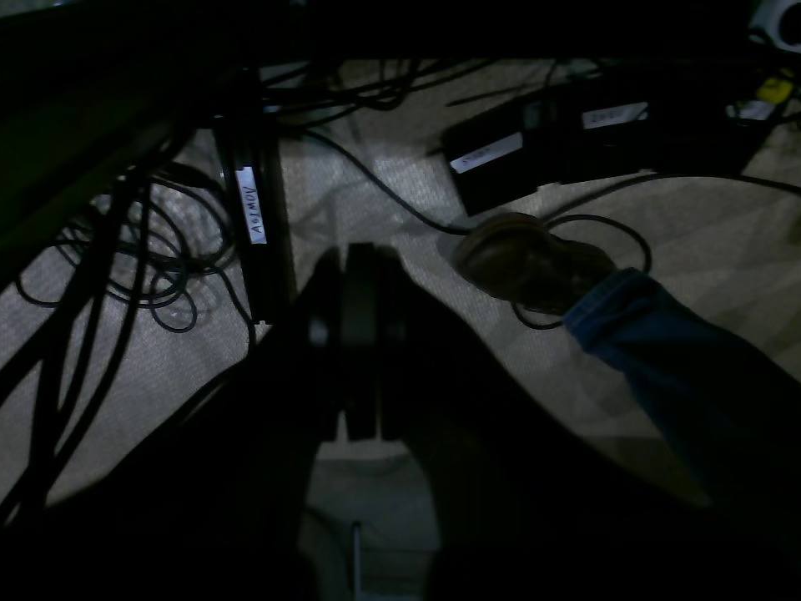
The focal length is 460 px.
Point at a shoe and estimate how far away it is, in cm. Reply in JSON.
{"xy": [521, 259], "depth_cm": 52.0}
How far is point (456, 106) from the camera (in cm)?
50.7
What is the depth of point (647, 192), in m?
0.57
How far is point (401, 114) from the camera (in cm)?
51.0
